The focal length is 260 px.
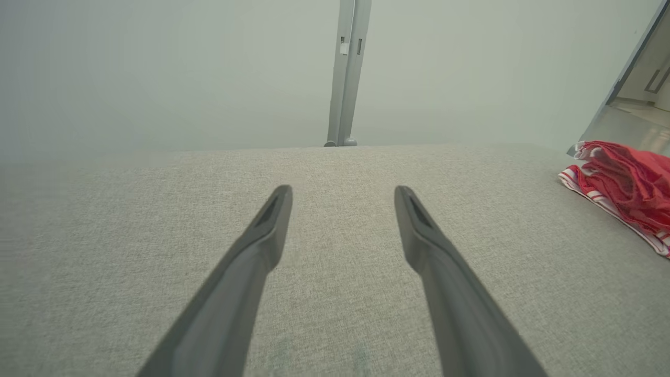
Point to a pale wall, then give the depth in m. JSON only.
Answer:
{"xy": [157, 68], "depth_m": 0.490}

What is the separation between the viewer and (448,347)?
6.2 cm

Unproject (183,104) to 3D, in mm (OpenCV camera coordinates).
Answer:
(-330, -167, 547)

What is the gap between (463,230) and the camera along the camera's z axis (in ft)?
0.84

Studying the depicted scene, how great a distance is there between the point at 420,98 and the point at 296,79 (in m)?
0.35

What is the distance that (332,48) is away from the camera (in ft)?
1.89

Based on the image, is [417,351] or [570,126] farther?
[570,126]

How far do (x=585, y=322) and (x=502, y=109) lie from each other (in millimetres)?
783

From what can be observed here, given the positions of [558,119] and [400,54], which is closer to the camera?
[400,54]

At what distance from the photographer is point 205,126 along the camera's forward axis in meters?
0.59

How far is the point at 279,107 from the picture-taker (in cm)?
61.8

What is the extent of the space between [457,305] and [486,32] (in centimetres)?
80.5

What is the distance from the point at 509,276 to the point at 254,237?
0.23m

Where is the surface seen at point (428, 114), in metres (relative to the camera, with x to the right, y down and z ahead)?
(0.273, -0.198, 0.756)

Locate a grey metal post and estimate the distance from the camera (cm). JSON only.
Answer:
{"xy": [346, 73], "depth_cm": 63.0}

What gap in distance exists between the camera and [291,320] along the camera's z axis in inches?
6.48

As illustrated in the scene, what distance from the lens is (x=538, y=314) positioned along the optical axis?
0.19 m

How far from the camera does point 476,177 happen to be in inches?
13.95
